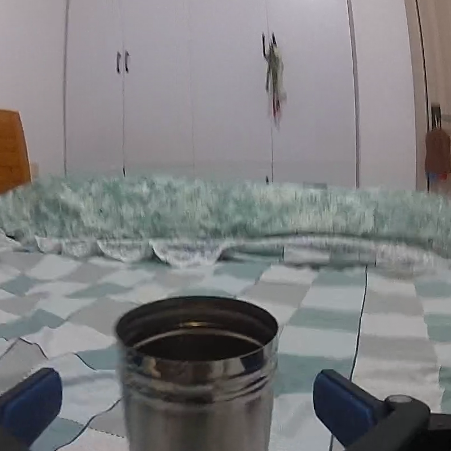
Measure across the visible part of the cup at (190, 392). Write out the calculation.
Real size ≈ 5.5 cm
Edge pixels: (122, 395), (273, 390)
Size in pixels = √((273 − 122)² + (395 − 390)²) = 151 px
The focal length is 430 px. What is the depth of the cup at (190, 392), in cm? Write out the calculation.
Distance from the camera = focal length × real size ÷ size in pixels = 430 × 5.5 ÷ 151 = 15.7 cm
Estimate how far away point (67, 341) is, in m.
0.50
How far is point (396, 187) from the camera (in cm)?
184.0
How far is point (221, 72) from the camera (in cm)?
200.2
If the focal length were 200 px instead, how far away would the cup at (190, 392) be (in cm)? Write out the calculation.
Distance from the camera = focal length × real size ÷ size in pixels = 200 × 5.5 ÷ 151 = 7.3 cm
